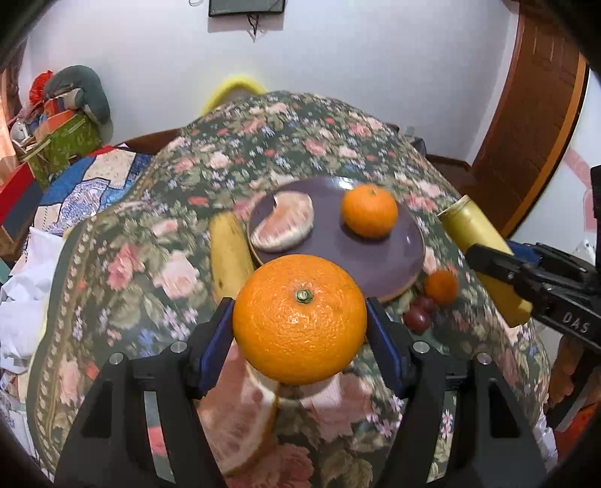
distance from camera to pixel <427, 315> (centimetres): 17.9
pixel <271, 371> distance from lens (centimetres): 8.5
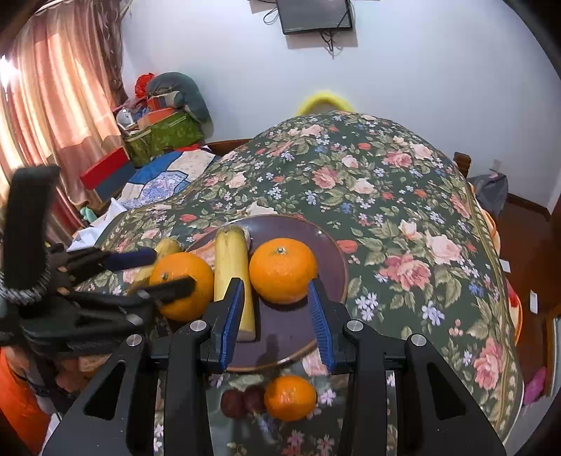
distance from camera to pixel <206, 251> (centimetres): 24.2
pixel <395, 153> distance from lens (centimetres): 38.2
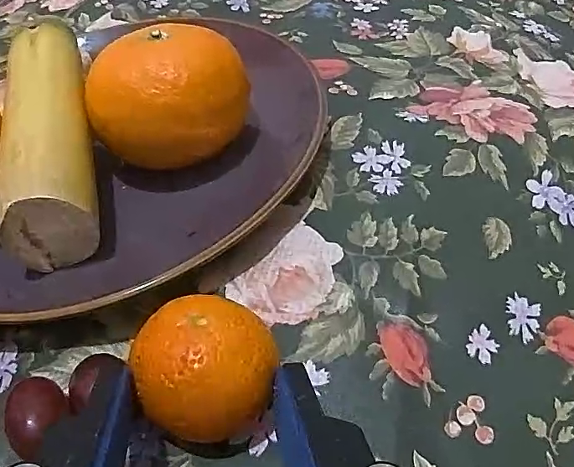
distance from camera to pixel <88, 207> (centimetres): 15.1
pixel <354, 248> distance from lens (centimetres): 16.6
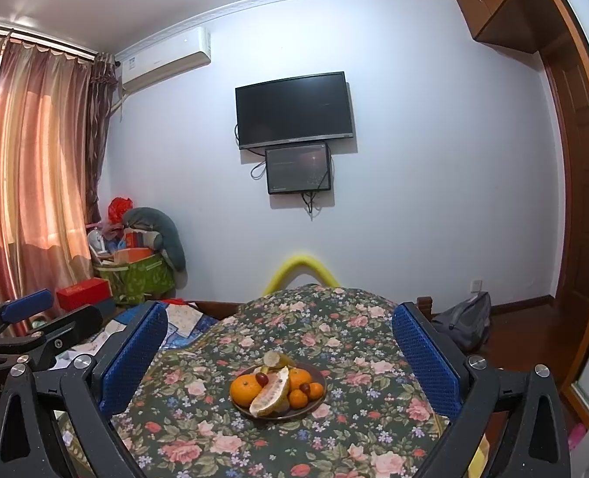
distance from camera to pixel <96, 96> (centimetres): 161.4
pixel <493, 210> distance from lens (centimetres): 147.7
